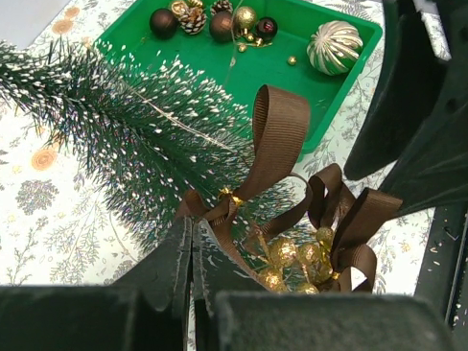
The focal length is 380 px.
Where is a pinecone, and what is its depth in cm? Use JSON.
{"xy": [193, 21], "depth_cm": 62.2}
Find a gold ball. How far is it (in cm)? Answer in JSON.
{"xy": [283, 249], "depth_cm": 17.8}
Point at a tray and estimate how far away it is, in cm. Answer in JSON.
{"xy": [262, 65], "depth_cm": 59.9}
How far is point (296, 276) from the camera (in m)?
0.183
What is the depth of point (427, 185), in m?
0.207
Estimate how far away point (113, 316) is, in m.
0.034
